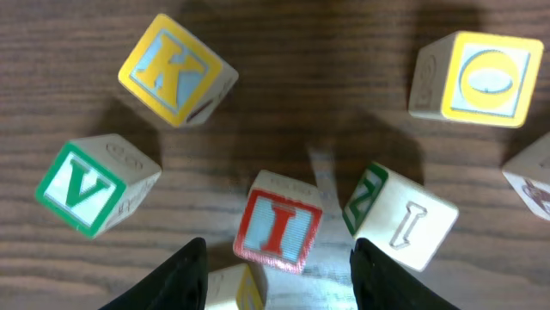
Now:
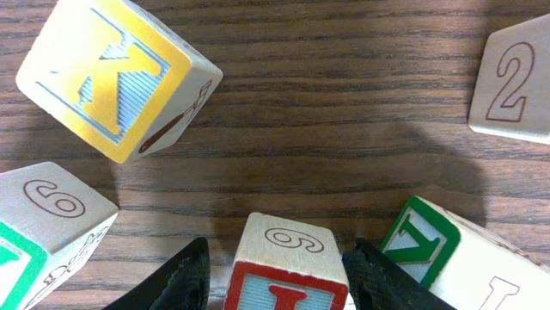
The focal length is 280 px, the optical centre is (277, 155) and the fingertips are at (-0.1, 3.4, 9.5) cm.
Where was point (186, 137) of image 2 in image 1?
[212, 119]
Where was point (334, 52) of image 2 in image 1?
[315, 61]
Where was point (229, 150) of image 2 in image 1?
[241, 128]
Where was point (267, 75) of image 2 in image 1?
[269, 76]
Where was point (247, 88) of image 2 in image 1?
[255, 85]
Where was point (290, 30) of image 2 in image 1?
[285, 47]
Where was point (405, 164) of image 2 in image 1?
[365, 140]
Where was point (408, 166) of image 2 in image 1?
[368, 141]
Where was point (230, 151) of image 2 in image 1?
[242, 129]
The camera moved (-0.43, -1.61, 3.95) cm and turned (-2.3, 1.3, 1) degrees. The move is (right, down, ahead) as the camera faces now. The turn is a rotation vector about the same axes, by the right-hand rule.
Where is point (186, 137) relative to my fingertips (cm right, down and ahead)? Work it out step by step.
In image 1: (212, 119)
Lens distortion: small
Corrected for the turn = (212, 119) rotated by (2.3, -1.3, -1) degrees = (204, 108)
Parallax in y = 108 − 137 = -29 px
Pixels from centre = 108 − 155 = -47 px
Depth = (focal length × move down − pixels from centre × move ahead) / parallax = (280 × (-1.61) − (-47) × 3.95) / (-29) = (-450.8 − (-185.65)) / (-29) = -265.15 / (-29) = 9.1 cm
Right of the camera = (x − centre x) × depth / focal length = (186 − 277) × 9.1 / 280 = -3.0 cm
Down from the camera = (y − centre y) × depth / focal length = (137 − 155) × 9.1 / 280 = -0.6 cm
From the fingertips = (right, down, depth) − fingertips = (-3.0, -0.6, 9.1) − (-0.1, 3.4, 9.5) = (-2.9, -4.0, -0.4) cm
Between the fingers? no
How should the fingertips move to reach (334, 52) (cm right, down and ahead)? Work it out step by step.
In image 1: (315, 61)
Lens distortion: small
Corrected for the turn = (315, 61) rotated by (2.3, -1.3, -1) degrees = (307, 48)
Parallax in x = 307 − 334 = -27 px
Pixels from centre = 307 − 277 = 30 px
Depth = (focal length × move right − pixels from centre × move ahead) / parallax = (280 × (-0.43) − 30 × 3.95) / (-27) = (-120.4 − 118.5) / (-27) = -238.9 / (-27) = 8.8 cm
Right of the camera = (x − centre x) × depth / focal length = (334 − 277) × 8.8 / 280 = 1.8 cm
Down from the camera = (y − centre y) × depth / focal length = (52 − 155) × 8.8 / 280 = -3.2 cm
From the fingertips = (right, down, depth) − fingertips = (1.8, -3.2, 8.8) − (-0.1, 3.4, 9.5) = (1.9, -6.6, -0.7) cm
Between the fingers? no
